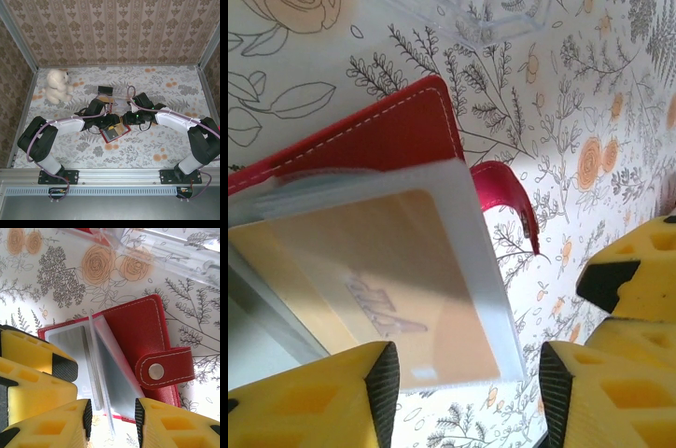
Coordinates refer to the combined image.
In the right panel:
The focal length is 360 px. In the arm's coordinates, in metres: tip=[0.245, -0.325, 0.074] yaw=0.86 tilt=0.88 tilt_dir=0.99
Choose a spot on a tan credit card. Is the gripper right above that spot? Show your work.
Tan credit card: at (377, 281)
Going straight down, the gripper lands at: (393, 315)
Offset right in the picture: about -0.007 m
Offset up in the picture: about 0.015 m
Picture right, in the arm's axes = (cos(yaw), sin(yaw)) = (cos(0.86), sin(0.86)) = (0.652, 0.758)
Picture up, in the arm's axes = (-sin(yaw), cos(yaw)) = (-0.758, 0.652)
Move = offset right * picture right + offset up * picture up = -0.007 * (0.652, 0.758) + 0.015 * (-0.758, 0.652) = (-0.016, 0.004) m
Target = tip + move = (0.245, -0.325) + (-0.016, 0.004) = (0.229, -0.321) m
Length of the move = sqrt((-0.016)^2 + 0.004^2) = 0.016 m
Lined up (within 0.02 m)? 0.016 < 0.02, so yes
